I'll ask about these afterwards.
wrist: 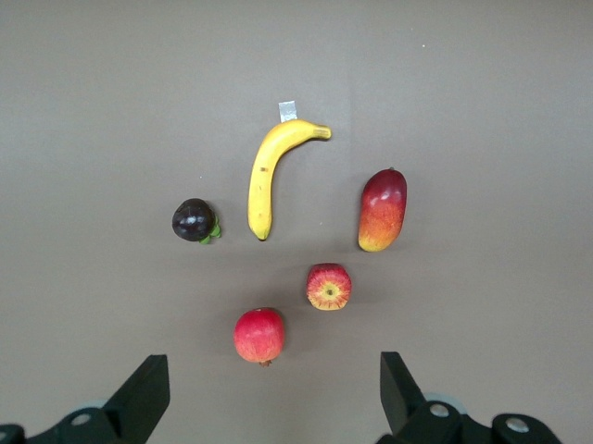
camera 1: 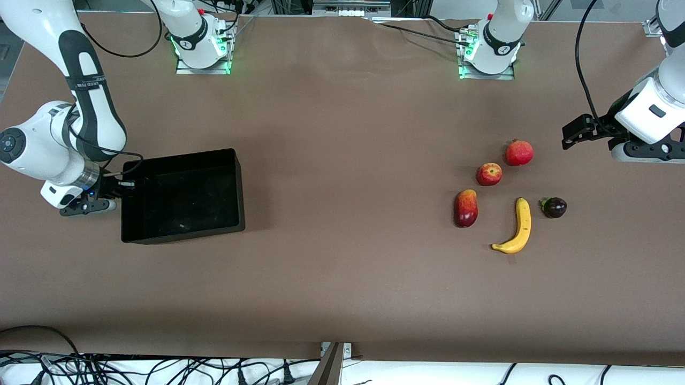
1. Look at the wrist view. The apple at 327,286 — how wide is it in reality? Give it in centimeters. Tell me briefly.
The apple at 327,286 has a width of 6.4 centimetres.
